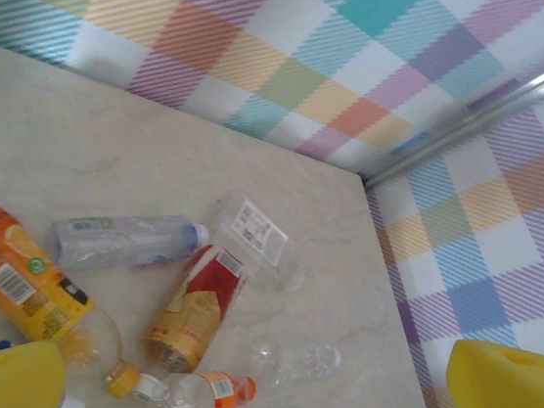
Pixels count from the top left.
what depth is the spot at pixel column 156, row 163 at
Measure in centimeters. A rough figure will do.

53

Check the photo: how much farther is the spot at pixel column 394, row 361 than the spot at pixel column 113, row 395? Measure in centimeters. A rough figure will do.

36

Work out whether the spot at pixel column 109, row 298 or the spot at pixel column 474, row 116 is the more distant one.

spot at pixel column 474, row 116

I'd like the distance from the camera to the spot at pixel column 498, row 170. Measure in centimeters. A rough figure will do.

76

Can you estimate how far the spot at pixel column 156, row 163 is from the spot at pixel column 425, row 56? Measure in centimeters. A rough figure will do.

45

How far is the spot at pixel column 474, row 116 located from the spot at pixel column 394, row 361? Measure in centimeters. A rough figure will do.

49

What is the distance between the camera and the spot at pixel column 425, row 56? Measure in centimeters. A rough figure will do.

62

